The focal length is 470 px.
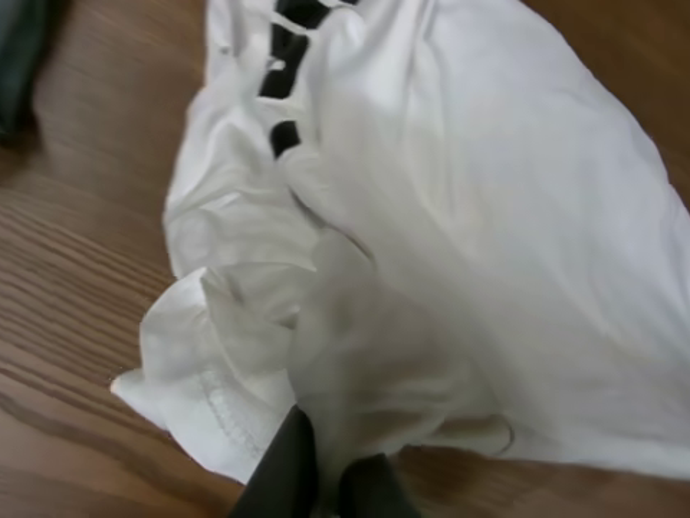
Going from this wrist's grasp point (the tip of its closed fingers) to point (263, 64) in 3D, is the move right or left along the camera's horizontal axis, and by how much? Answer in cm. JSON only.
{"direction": "left", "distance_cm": 4.8}

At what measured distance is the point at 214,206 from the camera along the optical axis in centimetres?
28.5

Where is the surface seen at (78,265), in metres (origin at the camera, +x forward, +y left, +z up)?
(0.287, 0.168, -0.004)

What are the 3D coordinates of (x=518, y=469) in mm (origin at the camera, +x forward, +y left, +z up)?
(397, -147, -178)

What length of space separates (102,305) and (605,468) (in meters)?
0.443

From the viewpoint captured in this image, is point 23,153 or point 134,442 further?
point 134,442

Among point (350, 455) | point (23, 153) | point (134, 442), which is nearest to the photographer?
point (350, 455)

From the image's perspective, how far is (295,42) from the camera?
11.76 inches

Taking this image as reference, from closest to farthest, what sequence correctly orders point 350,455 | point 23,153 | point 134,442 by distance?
point 350,455, point 23,153, point 134,442

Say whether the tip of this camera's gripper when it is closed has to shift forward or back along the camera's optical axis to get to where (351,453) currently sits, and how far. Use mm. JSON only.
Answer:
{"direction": "back", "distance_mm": 24}

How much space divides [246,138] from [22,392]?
0.696ft

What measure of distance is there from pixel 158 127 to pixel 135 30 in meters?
0.061

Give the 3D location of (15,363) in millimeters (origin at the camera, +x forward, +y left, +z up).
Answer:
(281, 205, -65)

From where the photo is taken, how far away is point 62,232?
28.3 centimetres

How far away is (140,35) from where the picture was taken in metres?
0.289

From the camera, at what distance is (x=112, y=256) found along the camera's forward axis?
0.293m

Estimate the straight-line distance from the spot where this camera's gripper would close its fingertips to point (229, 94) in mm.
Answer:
251

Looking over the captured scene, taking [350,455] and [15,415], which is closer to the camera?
[350,455]

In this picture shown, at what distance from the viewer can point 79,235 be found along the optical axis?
0.287 meters

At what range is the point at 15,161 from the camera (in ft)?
0.897

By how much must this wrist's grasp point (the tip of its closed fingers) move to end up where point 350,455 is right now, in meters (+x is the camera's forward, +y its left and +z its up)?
(-0.025, -0.005, 0.004)

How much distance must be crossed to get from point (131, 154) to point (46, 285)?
97 millimetres

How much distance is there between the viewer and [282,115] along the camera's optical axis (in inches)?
11.69

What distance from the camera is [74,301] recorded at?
28.8 cm

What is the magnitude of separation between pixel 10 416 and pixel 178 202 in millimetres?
171

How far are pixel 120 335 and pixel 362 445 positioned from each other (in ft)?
0.885
